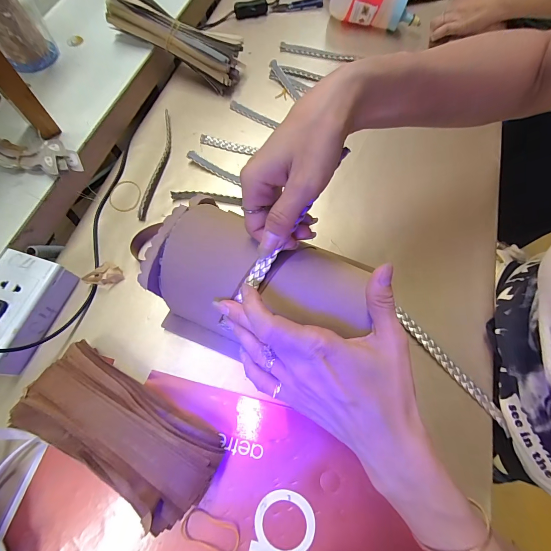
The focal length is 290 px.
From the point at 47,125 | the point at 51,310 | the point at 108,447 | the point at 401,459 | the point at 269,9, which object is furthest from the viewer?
the point at 269,9

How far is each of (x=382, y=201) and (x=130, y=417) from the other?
15.49 inches

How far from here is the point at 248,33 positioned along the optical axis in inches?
20.33

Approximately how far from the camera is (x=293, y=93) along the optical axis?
1.511ft

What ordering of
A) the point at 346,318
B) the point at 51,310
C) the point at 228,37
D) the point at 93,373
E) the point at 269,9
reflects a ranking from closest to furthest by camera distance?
the point at 346,318 < the point at 93,373 < the point at 51,310 < the point at 228,37 < the point at 269,9

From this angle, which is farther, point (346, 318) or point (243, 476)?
point (243, 476)

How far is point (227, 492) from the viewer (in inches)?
10.78

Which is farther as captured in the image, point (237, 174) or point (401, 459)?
point (237, 174)

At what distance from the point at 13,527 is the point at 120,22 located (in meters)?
0.619

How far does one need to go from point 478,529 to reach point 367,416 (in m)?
0.092

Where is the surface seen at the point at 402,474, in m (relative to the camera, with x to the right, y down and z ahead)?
(0.079, 0.124, 0.180)

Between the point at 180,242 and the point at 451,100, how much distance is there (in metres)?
0.253

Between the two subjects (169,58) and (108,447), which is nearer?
(108,447)

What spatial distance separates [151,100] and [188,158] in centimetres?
14.7

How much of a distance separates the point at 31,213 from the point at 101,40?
33.8 centimetres

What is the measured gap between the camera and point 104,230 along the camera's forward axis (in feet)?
1.233

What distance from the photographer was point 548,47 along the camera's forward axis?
23.1cm

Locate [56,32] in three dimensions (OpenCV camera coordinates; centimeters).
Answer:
(-34.2, -37.9, 45.2)

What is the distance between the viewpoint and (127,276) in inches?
13.88

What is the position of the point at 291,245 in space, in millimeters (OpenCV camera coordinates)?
(13, -24, 228)

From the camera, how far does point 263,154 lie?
20.3cm

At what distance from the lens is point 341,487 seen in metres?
0.276

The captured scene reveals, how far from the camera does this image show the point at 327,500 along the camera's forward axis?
272 millimetres
